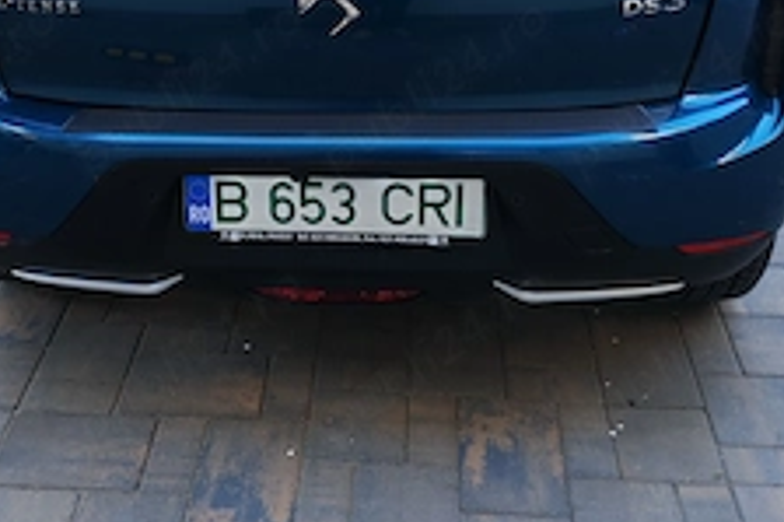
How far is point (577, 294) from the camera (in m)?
2.03
